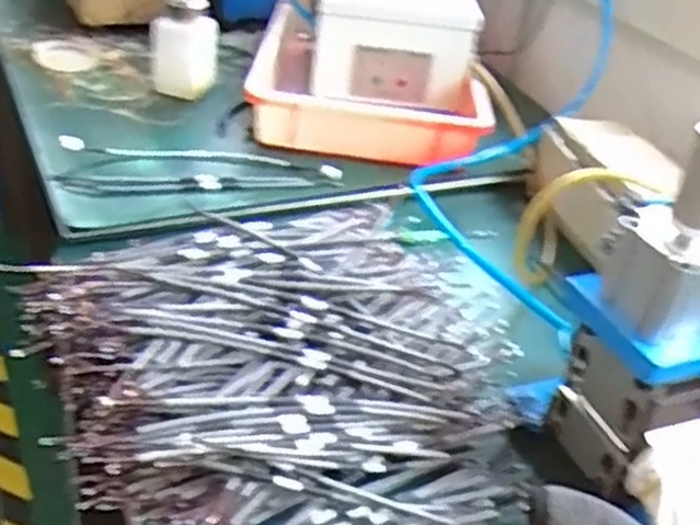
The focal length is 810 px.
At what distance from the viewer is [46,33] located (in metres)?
0.992

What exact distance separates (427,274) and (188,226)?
21.6 centimetres

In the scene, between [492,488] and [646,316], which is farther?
[492,488]

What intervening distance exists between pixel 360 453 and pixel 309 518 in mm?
50

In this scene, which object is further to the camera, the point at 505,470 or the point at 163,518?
the point at 505,470

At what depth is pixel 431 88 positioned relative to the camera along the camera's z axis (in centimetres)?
90.7

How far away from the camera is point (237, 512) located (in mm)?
465

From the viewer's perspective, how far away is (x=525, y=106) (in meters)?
1.019

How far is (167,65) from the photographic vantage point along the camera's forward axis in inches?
34.99

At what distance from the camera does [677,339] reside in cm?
44.5

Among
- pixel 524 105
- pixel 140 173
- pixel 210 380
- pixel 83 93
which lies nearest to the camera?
pixel 210 380

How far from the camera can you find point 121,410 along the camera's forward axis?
1.591 ft

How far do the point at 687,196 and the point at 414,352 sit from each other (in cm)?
21.0

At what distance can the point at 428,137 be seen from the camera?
2.676ft

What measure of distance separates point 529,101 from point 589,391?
58.0 cm

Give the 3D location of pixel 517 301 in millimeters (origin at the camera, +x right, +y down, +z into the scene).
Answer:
(145, 34, 698)

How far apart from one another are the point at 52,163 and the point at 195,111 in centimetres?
18.8

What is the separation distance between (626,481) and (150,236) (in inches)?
16.49

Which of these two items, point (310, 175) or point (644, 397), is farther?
point (310, 175)

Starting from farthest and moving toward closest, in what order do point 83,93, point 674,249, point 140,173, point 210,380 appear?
point 83,93 > point 140,173 > point 210,380 > point 674,249

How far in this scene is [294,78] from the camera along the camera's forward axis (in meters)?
1.079

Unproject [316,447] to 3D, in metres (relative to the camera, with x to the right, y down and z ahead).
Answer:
(-0.020, 0.112, 0.487)

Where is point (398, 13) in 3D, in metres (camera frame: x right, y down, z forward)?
(0.052, -0.268, 0.875)
